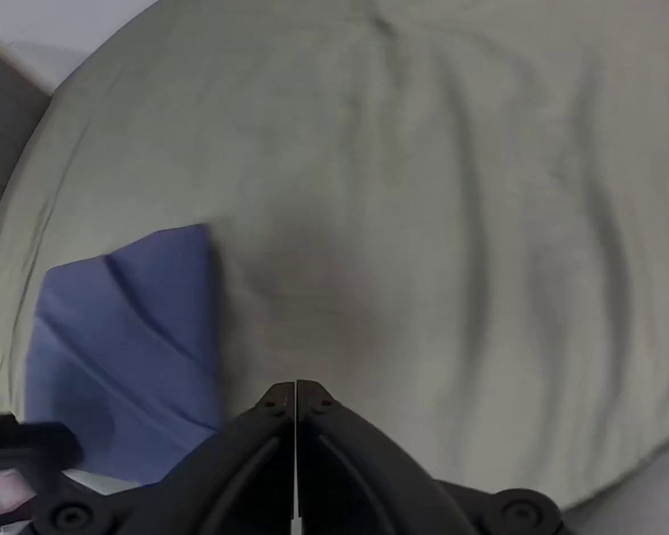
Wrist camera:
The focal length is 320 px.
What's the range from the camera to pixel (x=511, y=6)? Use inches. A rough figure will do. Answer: Around 9in.
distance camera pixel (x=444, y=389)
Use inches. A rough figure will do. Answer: It's roughly 6in from the lens.
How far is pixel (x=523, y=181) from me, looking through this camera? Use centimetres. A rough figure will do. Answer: It's roughly 18cm from the lens.
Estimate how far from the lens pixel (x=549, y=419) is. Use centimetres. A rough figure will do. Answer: Its depth is about 13cm.
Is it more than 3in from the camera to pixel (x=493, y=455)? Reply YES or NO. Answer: YES
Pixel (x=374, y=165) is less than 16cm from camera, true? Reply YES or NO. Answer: NO
